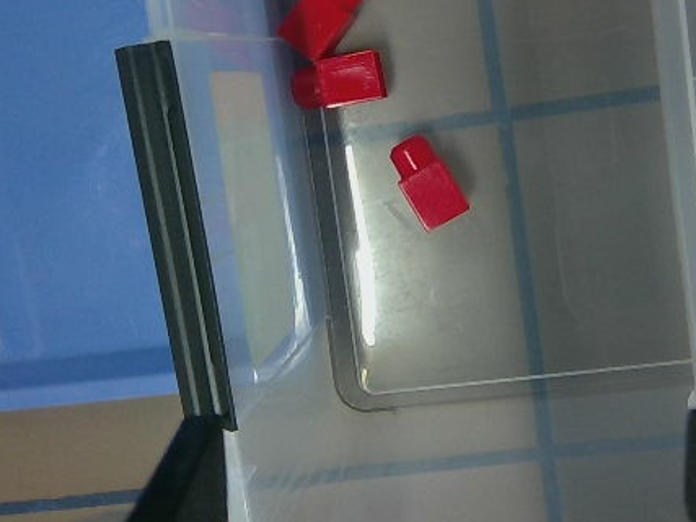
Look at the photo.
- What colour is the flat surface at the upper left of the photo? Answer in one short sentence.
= It is blue.
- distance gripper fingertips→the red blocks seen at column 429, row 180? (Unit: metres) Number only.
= 0.312
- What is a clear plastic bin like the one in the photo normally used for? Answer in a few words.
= Storing or holding items
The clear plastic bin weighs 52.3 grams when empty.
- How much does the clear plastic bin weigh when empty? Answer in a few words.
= 52.3 grams
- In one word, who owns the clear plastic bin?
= Unknown
